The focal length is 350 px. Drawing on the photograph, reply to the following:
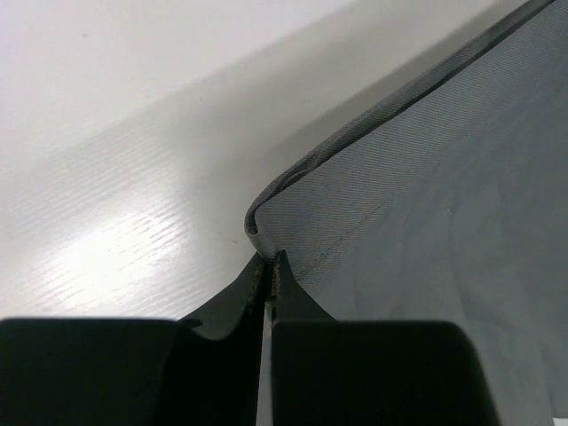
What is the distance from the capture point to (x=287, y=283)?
104mm

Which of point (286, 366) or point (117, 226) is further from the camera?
point (117, 226)

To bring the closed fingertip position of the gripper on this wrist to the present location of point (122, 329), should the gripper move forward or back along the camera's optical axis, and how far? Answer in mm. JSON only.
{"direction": "back", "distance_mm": 116}

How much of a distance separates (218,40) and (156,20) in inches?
1.76

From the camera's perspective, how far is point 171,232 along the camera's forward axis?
0.261m

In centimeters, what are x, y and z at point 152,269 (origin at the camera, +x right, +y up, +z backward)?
(-9.9, -4.0, -26.0)

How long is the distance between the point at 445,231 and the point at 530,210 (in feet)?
0.285

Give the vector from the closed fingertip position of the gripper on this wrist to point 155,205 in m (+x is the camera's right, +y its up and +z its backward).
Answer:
(-0.089, 0.025, -0.107)

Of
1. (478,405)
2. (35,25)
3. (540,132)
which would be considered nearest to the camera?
(478,405)

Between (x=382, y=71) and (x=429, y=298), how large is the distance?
0.684 ft

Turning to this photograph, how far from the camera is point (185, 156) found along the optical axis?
10.14 inches

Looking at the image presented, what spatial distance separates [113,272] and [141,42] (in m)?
0.167

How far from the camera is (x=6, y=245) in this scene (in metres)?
0.240

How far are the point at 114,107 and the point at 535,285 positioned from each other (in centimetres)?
39.8

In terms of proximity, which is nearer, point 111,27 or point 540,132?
point 111,27

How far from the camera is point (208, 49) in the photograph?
0.832ft

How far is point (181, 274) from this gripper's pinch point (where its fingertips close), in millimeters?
139

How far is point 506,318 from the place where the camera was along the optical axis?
330 mm

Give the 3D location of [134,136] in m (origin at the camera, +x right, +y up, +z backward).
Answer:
(-0.108, 0.058, -0.249)

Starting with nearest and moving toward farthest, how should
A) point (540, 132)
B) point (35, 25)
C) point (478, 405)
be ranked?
1. point (478, 405)
2. point (35, 25)
3. point (540, 132)

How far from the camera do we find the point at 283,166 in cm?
27.3

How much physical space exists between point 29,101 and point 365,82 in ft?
0.801

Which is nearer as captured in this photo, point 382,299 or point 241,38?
point 241,38

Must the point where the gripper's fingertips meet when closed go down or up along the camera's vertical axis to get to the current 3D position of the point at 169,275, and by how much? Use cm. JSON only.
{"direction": "down", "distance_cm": 2.8}

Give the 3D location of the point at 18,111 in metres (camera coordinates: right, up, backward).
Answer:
(-0.180, 0.071, -0.234)

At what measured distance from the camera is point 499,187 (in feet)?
1.071

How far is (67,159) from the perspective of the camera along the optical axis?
242 mm
